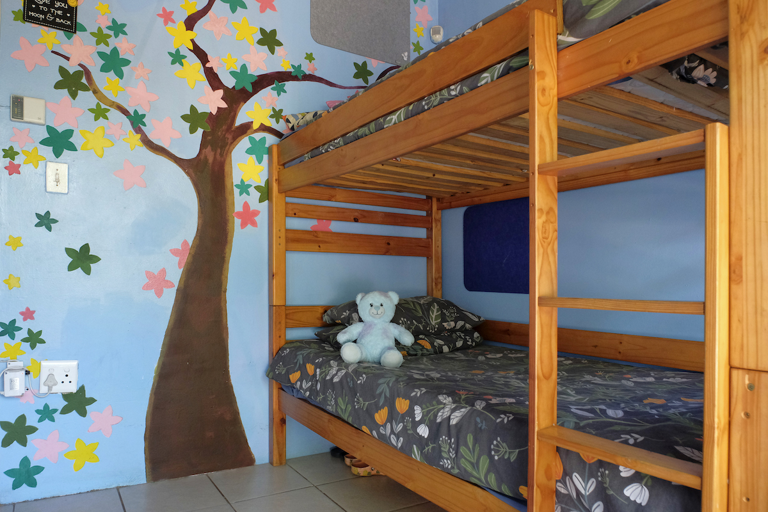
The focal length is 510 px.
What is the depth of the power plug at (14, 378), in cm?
197.7
